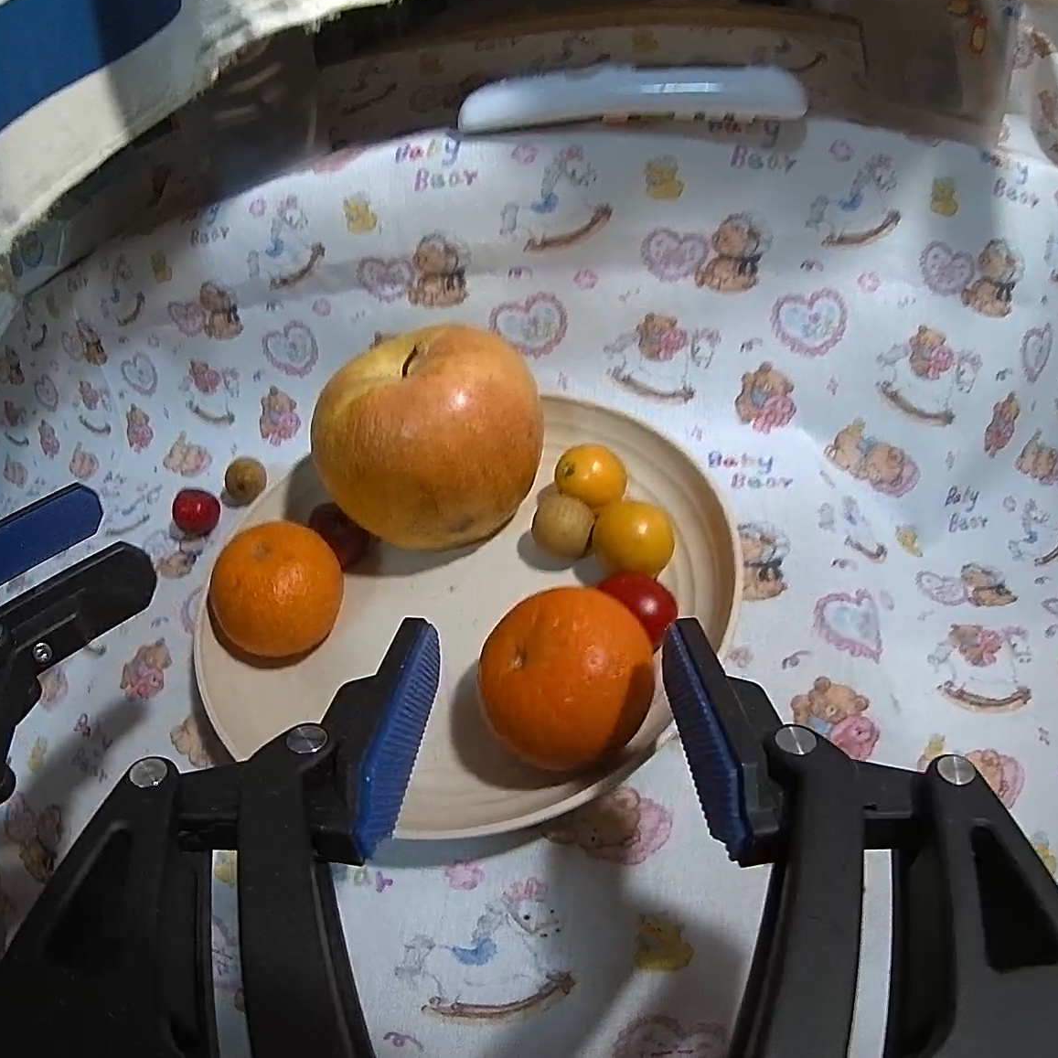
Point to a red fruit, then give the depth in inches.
column 196, row 511, 9.4 inches
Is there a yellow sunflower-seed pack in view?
nope
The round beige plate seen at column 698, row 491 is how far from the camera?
~7.9 inches
